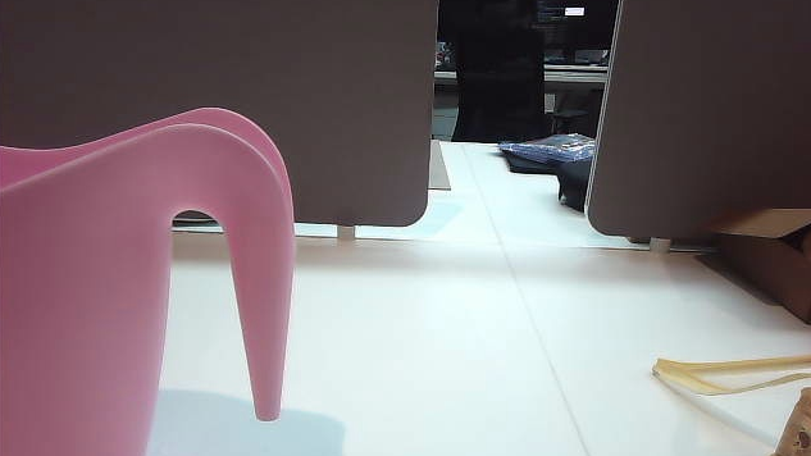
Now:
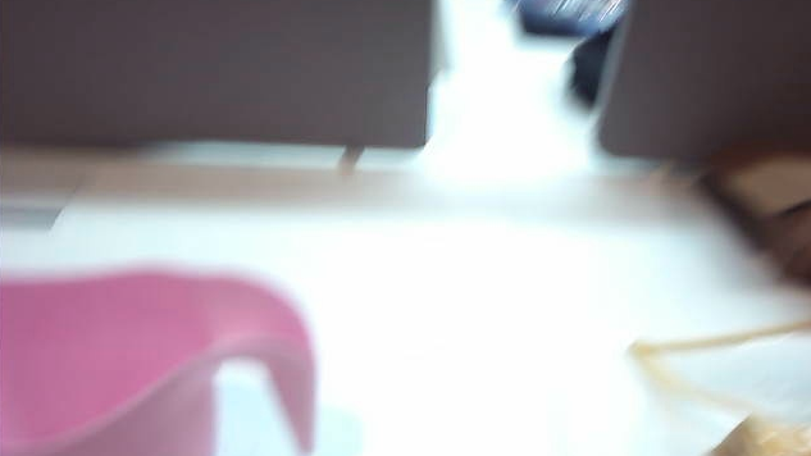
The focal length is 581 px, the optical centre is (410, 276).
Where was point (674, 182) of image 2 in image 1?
[672, 258]
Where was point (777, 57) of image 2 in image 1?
[751, 120]
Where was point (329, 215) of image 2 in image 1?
[320, 272]
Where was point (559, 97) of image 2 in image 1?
[549, 206]
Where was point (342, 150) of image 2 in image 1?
[337, 221]
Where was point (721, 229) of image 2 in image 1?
[729, 290]
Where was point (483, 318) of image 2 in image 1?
[482, 346]
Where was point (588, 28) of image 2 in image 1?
[570, 157]
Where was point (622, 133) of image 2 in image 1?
[615, 207]
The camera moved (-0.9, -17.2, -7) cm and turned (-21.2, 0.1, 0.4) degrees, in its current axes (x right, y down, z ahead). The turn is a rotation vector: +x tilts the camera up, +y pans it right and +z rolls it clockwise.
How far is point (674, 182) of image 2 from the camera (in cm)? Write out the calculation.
In image 1: (672, 258)
Lens distortion: small
With the camera's turn undone = (672, 258) rotated by (21.2, -0.1, -0.4) degrees = (692, 28)
Disparity in y = 28 - 182 = -154 px
Pixels from centre = 28 - 276 = -248 px
Depth = (focal length · move down - pixels from centre · move ahead) / disparity = (581 · (-17.2) - (-248) · (-7)) / (-154) = (-9993.2 - 1736) / (-154) = -11729.2 / (-154) = 76.2 cm
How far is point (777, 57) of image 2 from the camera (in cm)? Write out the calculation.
In image 1: (751, 120)
Lens distortion: small
With the camera's turn undone = (751, 120) rotated by (21.2, -0.1, -0.4) degrees = (815, -152)
Disparity in y = -152 - 57 = -209 px
Pixels from centre = -152 - 276 = -428 px
Depth = (focal length · move down - pixels from centre · move ahead) / disparity = (581 · (-17.2) - (-428) · (-7)) / (-209) = (-9993.2 - 2996) / (-209) = -12989.2 / (-209) = 62.1 cm
